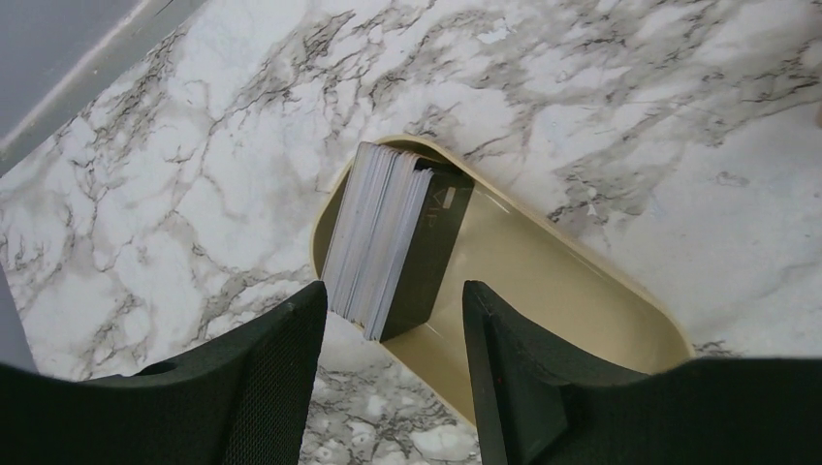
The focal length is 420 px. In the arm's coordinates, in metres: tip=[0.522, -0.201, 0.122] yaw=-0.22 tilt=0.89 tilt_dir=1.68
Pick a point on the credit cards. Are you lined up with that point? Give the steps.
Credit cards: pixel (378, 242)
Spot straight below the gripper: (462, 262)
Error right in the picture ~ -0.026 m
Error up in the picture ~ 0.014 m
Picture right, in the arm's axes = (cos(yaw), sin(yaw)) = (cos(-0.22), sin(-0.22)) = (0.976, -0.218)
Picture up, in the arm's axes = (-sin(yaw), cos(yaw)) = (0.218, 0.976)
Move = error right * picture right + error up * picture up = -0.026 * (0.976, -0.218) + 0.014 * (0.218, 0.976) = (-0.022, 0.019) m
Target = tip + move = (0.522, -0.201) + (-0.022, 0.019) = (0.500, -0.182) m
Distance to move = sqrt((-0.022)**2 + 0.019**2) = 0.029 m
Lined up (within 0.02 m)? 0.029 >= 0.02, so no
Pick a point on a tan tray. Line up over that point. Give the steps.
Tan tray: pixel (553, 281)
Spot straight below the gripper: (462, 262)
Error right in the picture ~ 0.050 m
Error up in the picture ~ -0.008 m
Picture right, in the arm's axes = (cos(yaw), sin(yaw)) = (cos(-0.22), sin(-0.22)) = (0.976, -0.218)
Picture up, in the arm's axes = (-sin(yaw), cos(yaw)) = (0.218, 0.976)
Move = error right * picture right + error up * picture up = 0.050 * (0.976, -0.218) + (-0.008) * (0.218, 0.976) = (0.047, -0.019) m
Target = tip + move = (0.522, -0.201) + (0.047, -0.019) = (0.569, -0.220) m
Distance to move = sqrt(0.047**2 + (-0.019)**2) = 0.051 m
Already lined up (within 0.02 m)? 0.051 >= 0.02, so no
